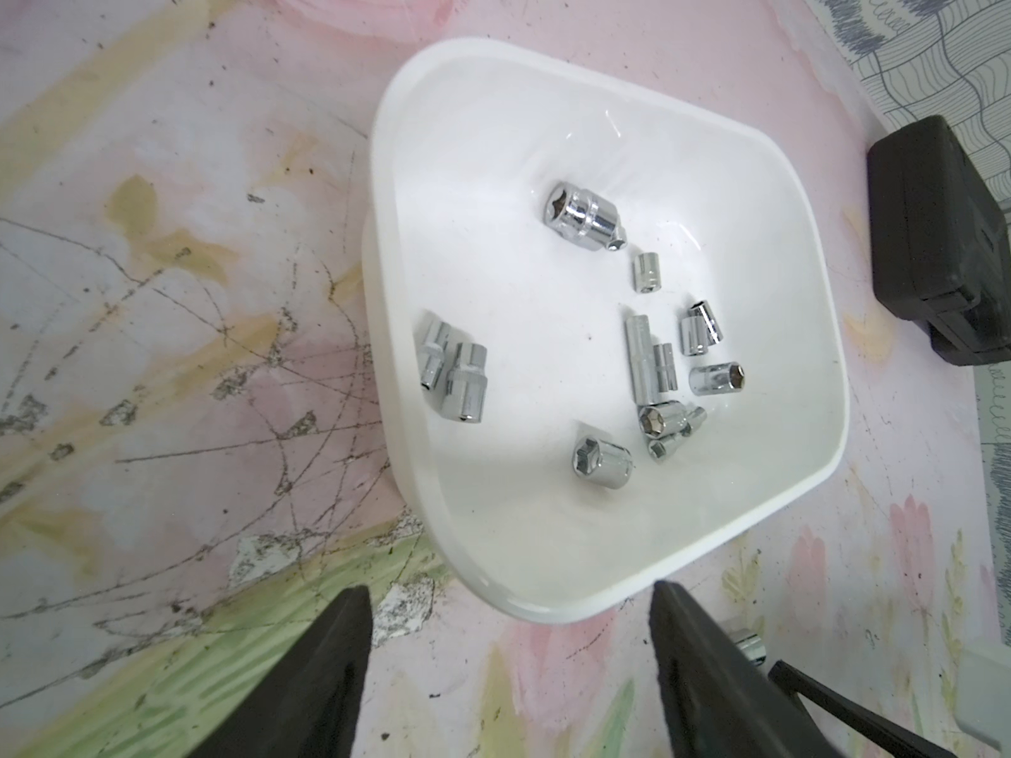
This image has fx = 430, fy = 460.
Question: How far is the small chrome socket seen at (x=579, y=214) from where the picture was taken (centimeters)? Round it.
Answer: 21

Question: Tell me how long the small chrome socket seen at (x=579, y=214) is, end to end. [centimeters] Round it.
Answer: 5

